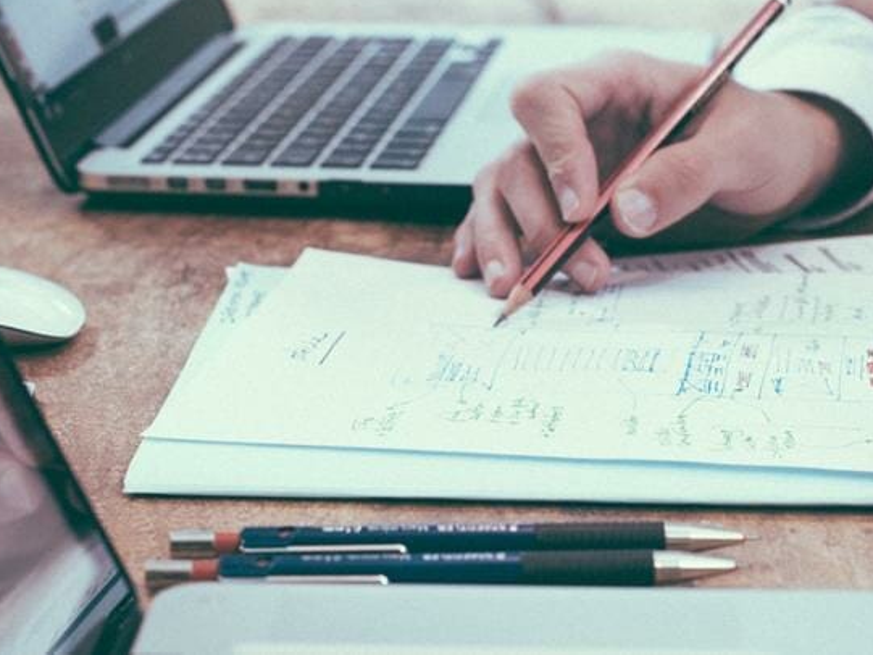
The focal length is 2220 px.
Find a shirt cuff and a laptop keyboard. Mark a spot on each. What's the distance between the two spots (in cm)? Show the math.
Shirt cuff: pixel (860, 92), depth ≈ 90.2 cm
Laptop keyboard: pixel (329, 104), depth ≈ 97.3 cm
Gap in the image plane ≈ 22.2 cm
Depth gap = 97.3 - 90.2 = 7.1 cm
Straight-line distance = √(gap in the image plane² + depth gap²) = √(22.2² + 7.1²) = 23.3 cm
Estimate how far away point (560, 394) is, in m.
0.71
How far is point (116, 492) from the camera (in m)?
0.68
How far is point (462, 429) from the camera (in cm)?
69.6
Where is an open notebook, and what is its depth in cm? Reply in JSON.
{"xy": [638, 383], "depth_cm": 72.0}
